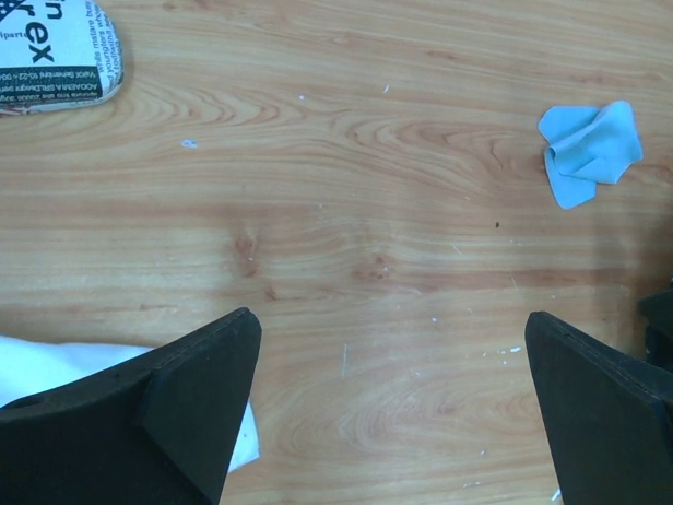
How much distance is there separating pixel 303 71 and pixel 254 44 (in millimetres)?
37

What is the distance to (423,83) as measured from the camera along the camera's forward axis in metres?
0.359

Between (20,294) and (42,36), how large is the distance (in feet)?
0.472

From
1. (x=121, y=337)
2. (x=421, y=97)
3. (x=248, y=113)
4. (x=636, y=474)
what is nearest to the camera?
(x=636, y=474)

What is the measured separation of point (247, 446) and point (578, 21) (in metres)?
0.434

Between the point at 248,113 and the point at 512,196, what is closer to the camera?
the point at 248,113

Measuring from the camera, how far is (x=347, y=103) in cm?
34.5

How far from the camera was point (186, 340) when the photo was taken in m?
0.117

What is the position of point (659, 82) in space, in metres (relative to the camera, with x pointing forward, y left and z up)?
(0.407, -0.302, 0.160)

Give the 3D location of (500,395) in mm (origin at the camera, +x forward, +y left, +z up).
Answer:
(338, -123, -106)

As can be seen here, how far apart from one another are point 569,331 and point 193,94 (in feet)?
0.946

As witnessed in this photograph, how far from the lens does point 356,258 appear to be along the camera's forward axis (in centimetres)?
33.1

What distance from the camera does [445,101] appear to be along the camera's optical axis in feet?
1.182

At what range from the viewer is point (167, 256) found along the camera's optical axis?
0.308 metres

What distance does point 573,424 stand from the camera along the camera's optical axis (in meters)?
0.103

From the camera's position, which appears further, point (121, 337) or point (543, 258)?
point (543, 258)

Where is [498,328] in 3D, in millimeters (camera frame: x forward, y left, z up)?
(344, -123, -57)

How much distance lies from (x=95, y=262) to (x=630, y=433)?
29.8 cm

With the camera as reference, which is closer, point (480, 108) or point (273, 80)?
point (273, 80)

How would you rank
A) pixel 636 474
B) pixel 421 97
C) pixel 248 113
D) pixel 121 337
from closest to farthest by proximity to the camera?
1. pixel 636 474
2. pixel 121 337
3. pixel 248 113
4. pixel 421 97

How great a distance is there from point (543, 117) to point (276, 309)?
0.264 m

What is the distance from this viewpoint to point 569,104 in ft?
1.257

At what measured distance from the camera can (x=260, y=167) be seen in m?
0.327
